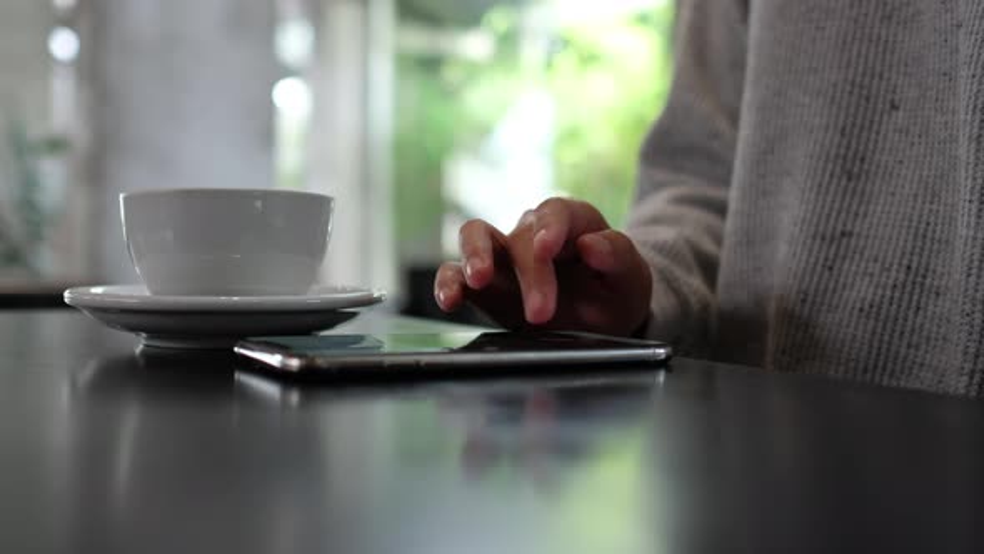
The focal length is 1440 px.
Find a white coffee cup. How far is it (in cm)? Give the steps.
Pixel: (227, 239)
Opposite edges: (124, 236), (327, 241)
Size in the image = sqrt((327 - 124)^2 + (241 - 236)^2) = 203 px
True size ≈ 9.8 cm
Depth = focal length * true size / size in the image = 1440 * 9.8 / 203 = 69.5 cm
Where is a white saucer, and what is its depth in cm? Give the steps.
Pixel: (215, 312)
Opposite edges: (65, 302), (382, 299)
Size in the image = sqrt((382 - 65)^2 + (302 - 299)^2) = 317 px
True size ≈ 14.1 cm
Depth = focal length * true size / size in the image = 1440 * 14.1 / 317 = 64.1 cm
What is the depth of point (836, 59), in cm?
87.5
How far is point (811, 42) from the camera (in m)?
0.889
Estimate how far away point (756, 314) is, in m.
0.915
